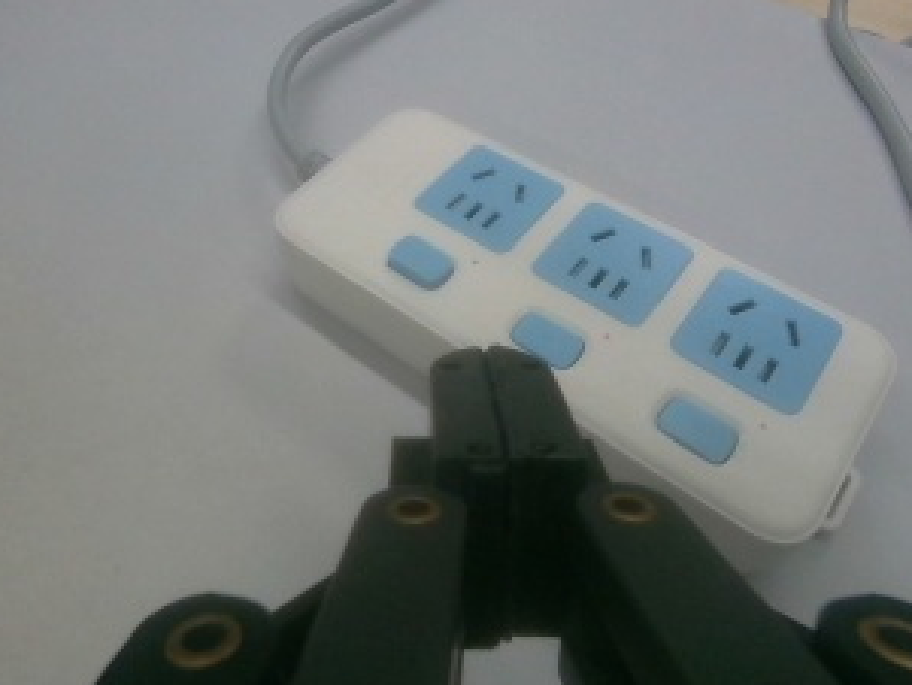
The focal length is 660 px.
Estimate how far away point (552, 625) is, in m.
0.080
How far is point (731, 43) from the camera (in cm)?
28.6
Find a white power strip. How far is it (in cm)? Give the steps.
Pixel: (462, 250)
Edge pixels: (310, 182), (852, 459)
Size in the image = √((852 − 310)² + (459 − 182)²) = 609 px
Physical size ≈ 16.4 cm
Depth = focal length × physical size ÷ size in the image = 660 × 16.4 ÷ 609 = 17.8 cm
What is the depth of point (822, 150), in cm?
25.0
